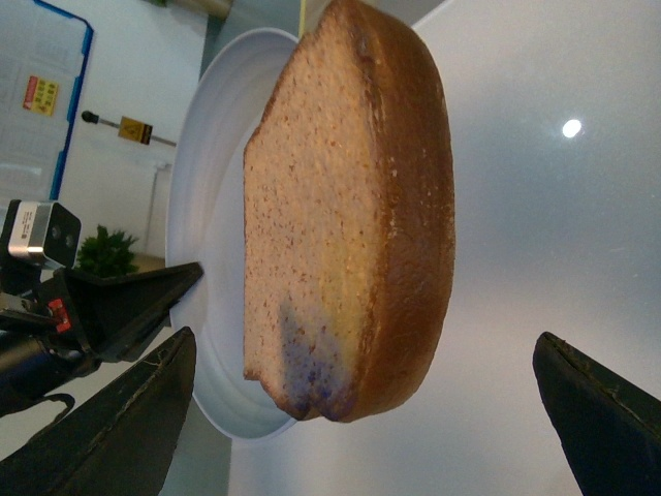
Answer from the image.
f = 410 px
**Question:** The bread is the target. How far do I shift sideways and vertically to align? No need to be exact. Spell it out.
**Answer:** left zero centimetres, then up three centimetres

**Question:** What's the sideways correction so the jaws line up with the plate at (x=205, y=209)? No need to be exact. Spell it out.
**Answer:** left ten centimetres

